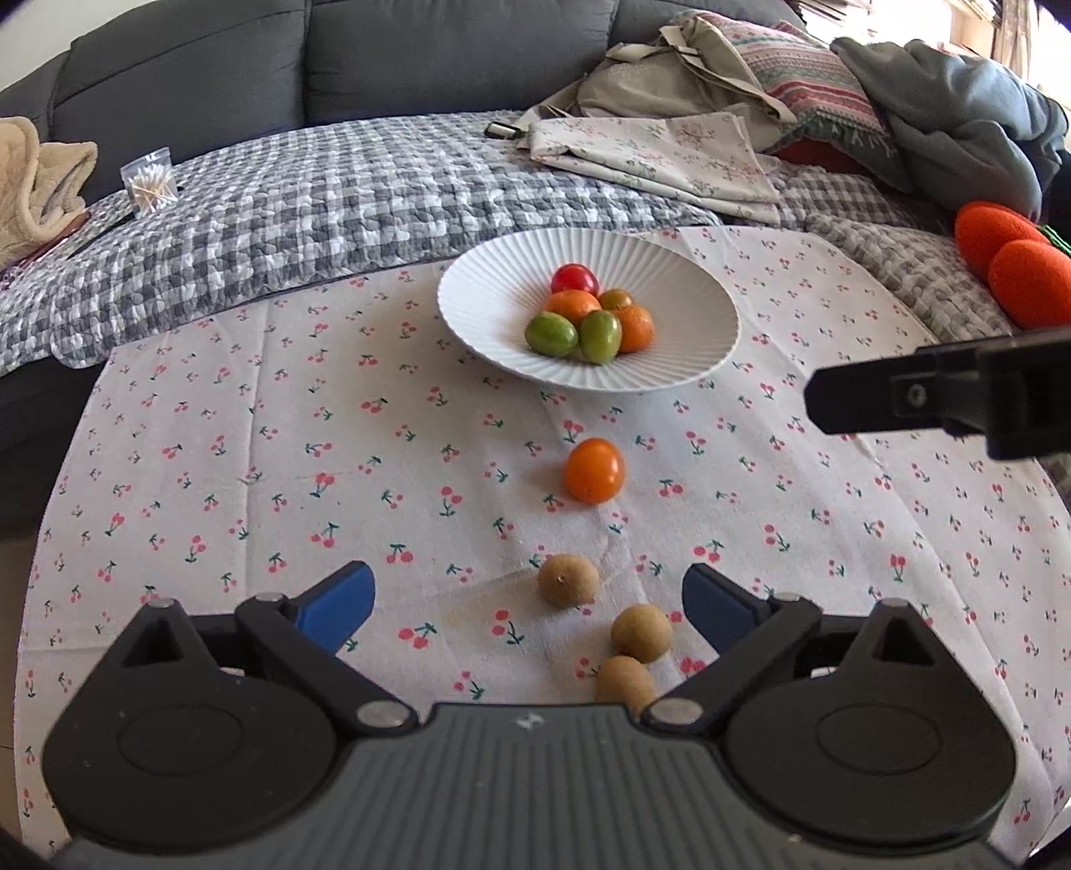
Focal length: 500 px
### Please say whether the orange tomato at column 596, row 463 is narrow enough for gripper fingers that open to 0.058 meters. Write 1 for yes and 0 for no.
1

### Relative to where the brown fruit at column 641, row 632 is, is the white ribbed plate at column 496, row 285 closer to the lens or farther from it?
Farther

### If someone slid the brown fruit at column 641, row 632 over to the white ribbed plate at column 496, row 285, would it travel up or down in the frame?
Up

